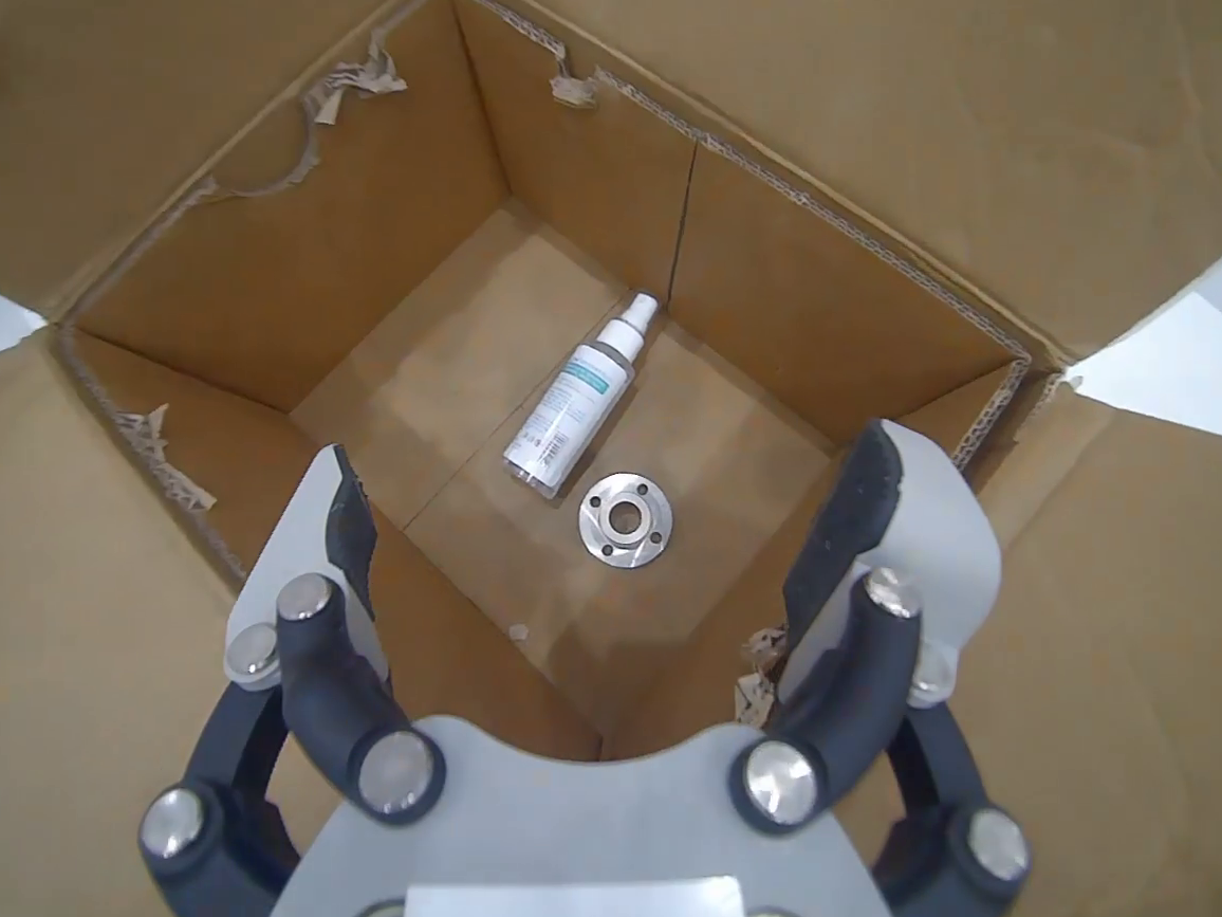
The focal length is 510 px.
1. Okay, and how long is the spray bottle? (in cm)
13.7 centimetres
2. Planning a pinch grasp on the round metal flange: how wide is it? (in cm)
5.7 centimetres
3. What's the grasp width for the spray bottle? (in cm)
3.9 centimetres
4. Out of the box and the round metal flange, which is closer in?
the box
